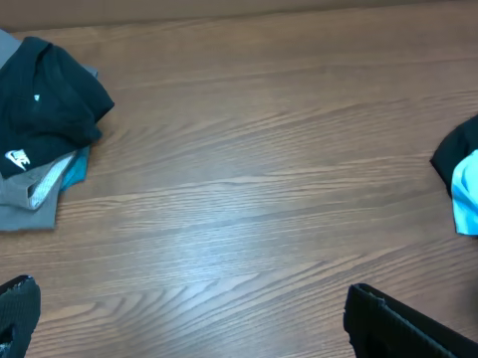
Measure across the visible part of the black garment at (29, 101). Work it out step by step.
Physical size ≈ 15.9 cm
Endpoints: (3, 66), (68, 153)
Size in the image = √((68 − 3)² + (153 − 66)²) = 109 px
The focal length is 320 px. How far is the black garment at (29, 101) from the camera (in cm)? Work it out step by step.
Depth = focal length × physical size ÷ size in the image = 320 × 15.9 ÷ 109 = 46.7 cm
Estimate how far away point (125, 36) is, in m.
0.662
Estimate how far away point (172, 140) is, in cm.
58.2
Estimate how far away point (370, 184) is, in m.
0.581
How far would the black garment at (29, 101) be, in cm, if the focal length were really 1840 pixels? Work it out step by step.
Depth = focal length × physical size ÷ size in the image = 1840 × 15.9 ÷ 109 = 268.4 cm
